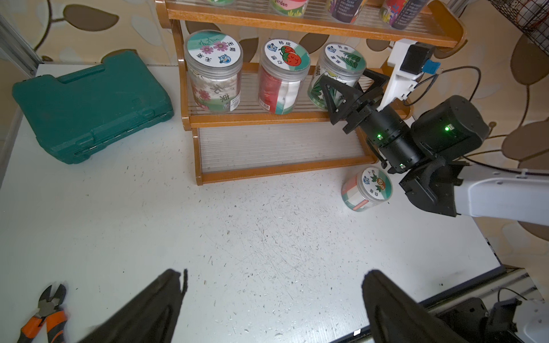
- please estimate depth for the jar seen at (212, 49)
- 27.9 cm
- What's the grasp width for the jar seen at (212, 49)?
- 7.9 cm
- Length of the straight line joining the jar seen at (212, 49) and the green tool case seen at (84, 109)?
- 32.6 cm
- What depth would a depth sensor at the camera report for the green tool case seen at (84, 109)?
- 39.5 cm
